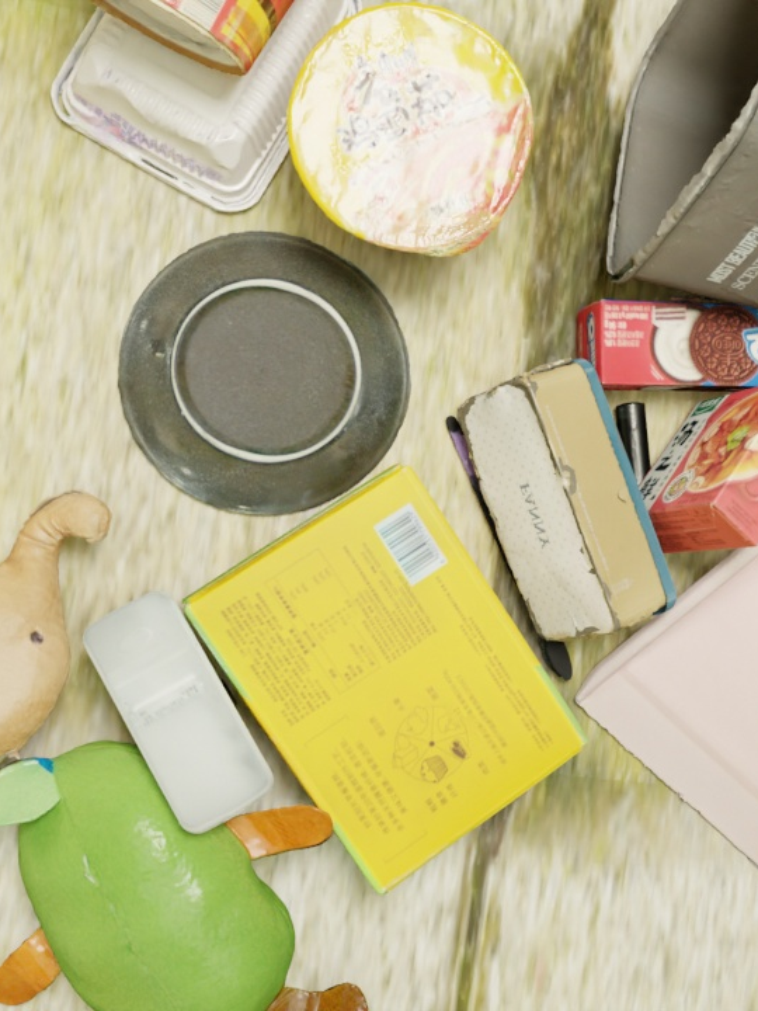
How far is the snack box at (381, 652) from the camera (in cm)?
78.6
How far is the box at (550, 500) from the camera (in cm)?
80.4
